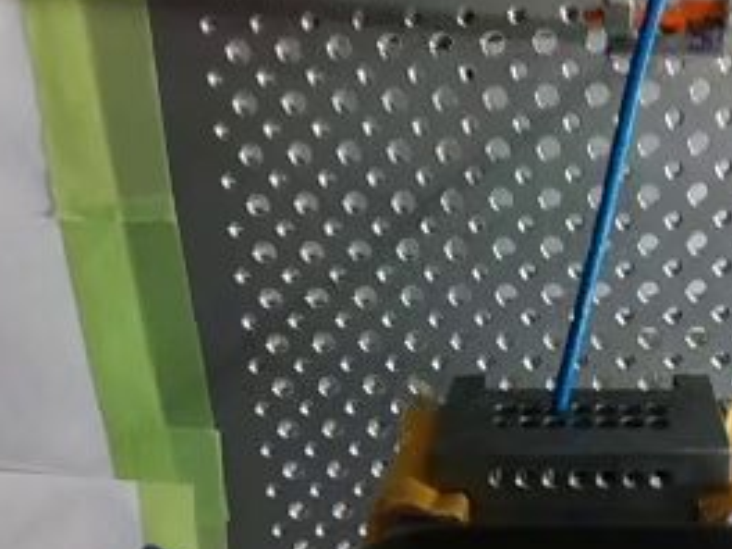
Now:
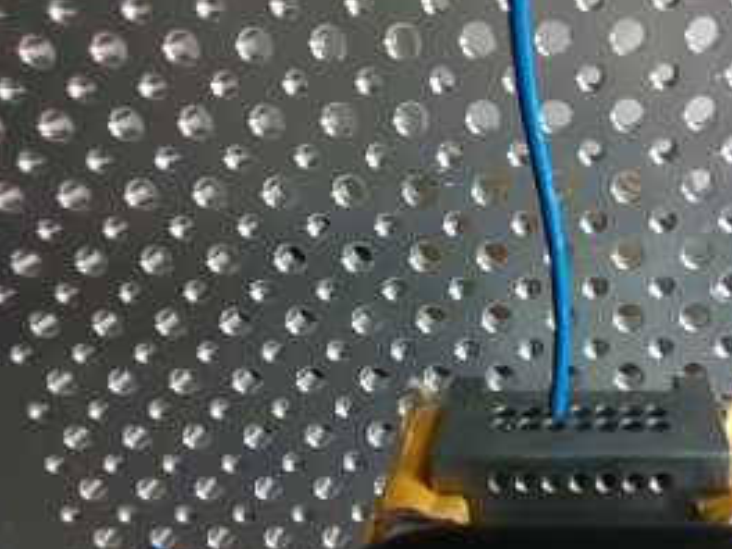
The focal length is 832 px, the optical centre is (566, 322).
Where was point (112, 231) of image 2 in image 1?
[358, 491]
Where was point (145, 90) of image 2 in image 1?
[392, 409]
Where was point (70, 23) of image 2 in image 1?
[350, 372]
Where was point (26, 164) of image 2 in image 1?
[308, 451]
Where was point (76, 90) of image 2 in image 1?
[348, 408]
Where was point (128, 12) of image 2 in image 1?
[388, 367]
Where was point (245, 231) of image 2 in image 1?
hidden
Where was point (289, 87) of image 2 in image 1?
hidden
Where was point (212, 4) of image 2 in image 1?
[439, 362]
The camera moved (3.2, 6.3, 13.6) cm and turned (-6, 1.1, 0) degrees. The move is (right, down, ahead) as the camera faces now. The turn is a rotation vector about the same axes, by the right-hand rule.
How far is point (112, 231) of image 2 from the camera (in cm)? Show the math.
In image 1: (358, 491)
Lens distortion: small
Corrected for the turn = (358, 491) rotated by (6, -1.1, 0) degrees = (344, 402)
Disparity in x = 344 - 112 = 232 px
Pixels from centre = 344 - 566 = -222 px
Depth = (focal length * move right - pixels from centre * move ahead) / disparity = (832 * 3.2 - (-222) * 13.6) / 232 = (2662.4 - (-3019.2)) / 232 = 5681.6 / 232 = 24.5 cm
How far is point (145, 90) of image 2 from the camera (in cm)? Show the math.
In image 1: (392, 409)
Lens distortion: small
Corrected for the turn = (392, 409) rotated by (6, -1.1, 0) degrees = (376, 322)
Disparity in y = 322 - 90 = 232 px
Pixels from centre = 322 - 322 = 0 px
Depth = (focal length * move down - pixels from centre * move ahead) / disparity = (832 * 6.3 - 0 * 13.6) / 232 = (5241.6 - 0) / 232 = 5241.6 / 232 = 22.6 cm
